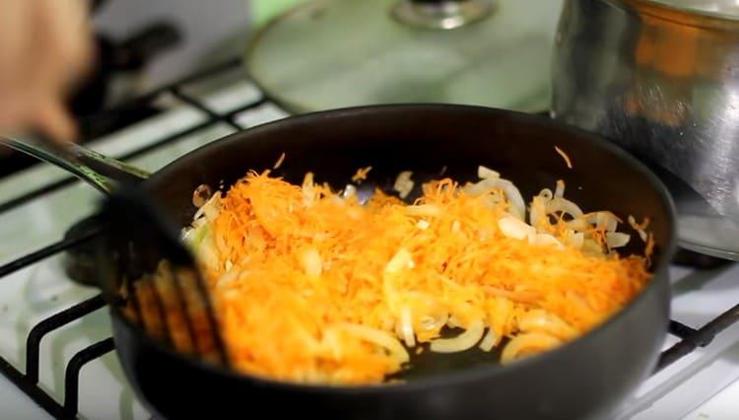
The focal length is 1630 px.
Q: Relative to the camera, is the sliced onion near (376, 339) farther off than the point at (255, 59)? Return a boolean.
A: False
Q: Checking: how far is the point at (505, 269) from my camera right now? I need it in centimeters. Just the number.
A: 77.1
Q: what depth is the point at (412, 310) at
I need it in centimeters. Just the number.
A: 75.8
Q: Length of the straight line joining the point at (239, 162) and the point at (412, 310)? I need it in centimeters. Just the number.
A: 11.8
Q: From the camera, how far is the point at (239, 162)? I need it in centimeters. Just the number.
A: 80.2
